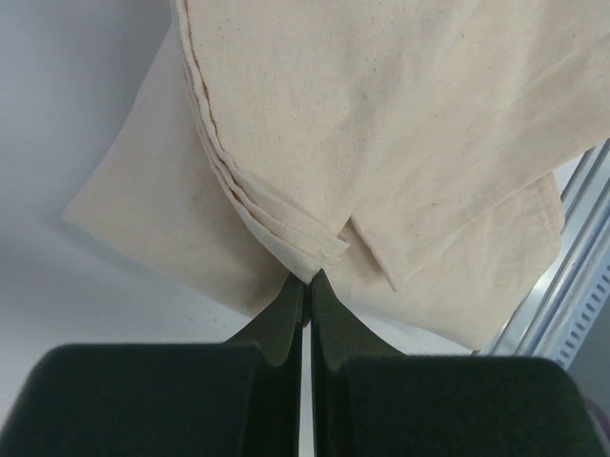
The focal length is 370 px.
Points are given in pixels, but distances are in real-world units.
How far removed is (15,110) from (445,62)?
0.204m

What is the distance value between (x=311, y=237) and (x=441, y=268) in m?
0.100

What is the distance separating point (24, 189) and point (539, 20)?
0.284 meters

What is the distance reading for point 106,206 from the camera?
0.170 metres

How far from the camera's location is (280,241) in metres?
0.131

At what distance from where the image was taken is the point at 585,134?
21.8 centimetres

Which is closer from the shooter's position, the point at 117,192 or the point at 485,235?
the point at 117,192

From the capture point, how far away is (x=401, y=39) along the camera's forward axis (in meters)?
0.149

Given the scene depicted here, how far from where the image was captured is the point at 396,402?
0.031 m

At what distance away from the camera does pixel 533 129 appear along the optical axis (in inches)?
8.40

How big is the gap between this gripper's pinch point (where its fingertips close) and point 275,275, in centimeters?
1.9

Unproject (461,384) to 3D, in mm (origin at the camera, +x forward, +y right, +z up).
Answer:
(32, 13, -13)

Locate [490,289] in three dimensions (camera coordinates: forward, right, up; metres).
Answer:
(0.222, 0.108, -0.035)

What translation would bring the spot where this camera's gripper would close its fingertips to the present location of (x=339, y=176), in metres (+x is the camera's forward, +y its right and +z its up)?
(0.000, 0.013, 0.042)

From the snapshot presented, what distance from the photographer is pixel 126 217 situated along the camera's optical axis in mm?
167

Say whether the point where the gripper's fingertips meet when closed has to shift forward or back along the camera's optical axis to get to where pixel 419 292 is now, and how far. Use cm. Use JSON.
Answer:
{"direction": "forward", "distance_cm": 5.5}

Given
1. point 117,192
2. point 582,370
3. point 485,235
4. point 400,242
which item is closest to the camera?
point 117,192

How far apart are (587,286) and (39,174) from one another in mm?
456

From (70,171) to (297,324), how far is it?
0.153 m

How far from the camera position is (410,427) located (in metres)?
0.030

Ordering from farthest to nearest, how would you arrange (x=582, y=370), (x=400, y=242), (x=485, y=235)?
(x=582, y=370) → (x=485, y=235) → (x=400, y=242)

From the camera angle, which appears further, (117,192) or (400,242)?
(400,242)

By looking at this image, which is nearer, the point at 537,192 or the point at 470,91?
the point at 470,91

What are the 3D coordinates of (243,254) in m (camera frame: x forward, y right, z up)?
(0.162, -0.030, -0.010)

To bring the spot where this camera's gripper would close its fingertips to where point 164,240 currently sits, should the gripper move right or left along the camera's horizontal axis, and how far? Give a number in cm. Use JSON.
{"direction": "left", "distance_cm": 6.4}

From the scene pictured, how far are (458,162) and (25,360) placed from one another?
0.248 metres

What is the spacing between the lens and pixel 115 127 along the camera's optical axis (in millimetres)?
185
